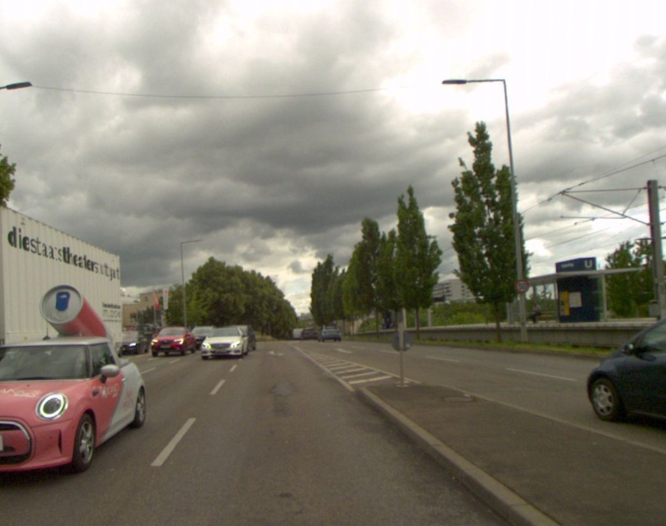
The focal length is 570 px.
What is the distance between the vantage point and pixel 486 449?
6.49 meters

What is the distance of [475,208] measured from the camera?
94.5ft

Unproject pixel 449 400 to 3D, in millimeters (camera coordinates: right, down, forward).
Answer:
(1985, 2441, 10166)

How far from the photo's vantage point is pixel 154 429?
8460mm

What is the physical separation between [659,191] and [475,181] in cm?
804

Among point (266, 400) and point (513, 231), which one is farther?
point (513, 231)

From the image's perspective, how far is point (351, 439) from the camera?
7583mm

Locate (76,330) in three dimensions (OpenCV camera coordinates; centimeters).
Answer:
(-348, 91, 727)

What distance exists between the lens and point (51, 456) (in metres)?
5.05

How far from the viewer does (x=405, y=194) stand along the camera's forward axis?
38.9 metres

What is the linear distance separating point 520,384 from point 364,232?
3682 centimetres

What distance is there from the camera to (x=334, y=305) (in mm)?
64910

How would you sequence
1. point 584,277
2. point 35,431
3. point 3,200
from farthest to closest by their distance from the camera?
point 584,277
point 3,200
point 35,431

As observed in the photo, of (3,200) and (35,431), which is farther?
(3,200)

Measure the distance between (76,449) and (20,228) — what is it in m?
6.13

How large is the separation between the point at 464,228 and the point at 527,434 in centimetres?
2087

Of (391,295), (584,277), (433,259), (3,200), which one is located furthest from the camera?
(391,295)

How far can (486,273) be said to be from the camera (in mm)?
26677

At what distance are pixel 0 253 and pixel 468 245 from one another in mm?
21561

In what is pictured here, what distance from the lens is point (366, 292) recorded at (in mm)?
47971

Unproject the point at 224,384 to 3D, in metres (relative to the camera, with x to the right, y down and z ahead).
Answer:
(-2.93, 3.21, 14.63)

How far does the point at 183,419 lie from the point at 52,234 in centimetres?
514

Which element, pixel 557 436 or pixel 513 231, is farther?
pixel 513 231
